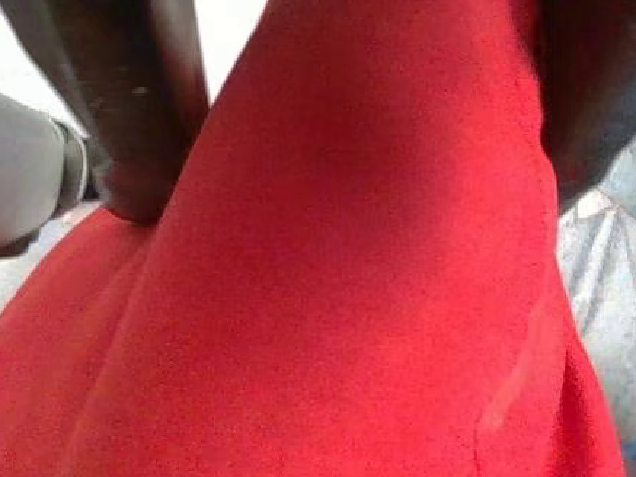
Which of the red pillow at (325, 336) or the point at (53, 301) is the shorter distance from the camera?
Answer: It's the red pillow at (325, 336).
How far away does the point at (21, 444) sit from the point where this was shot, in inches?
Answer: About 2.9 in.
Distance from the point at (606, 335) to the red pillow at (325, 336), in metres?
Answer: The distance is about 0.956 m.
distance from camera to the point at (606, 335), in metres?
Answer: Somewhere near 0.896 m.
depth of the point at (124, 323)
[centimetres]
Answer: Around 6.3 cm.
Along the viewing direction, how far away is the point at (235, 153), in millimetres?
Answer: The point at (235, 153) sits about 62 mm away.
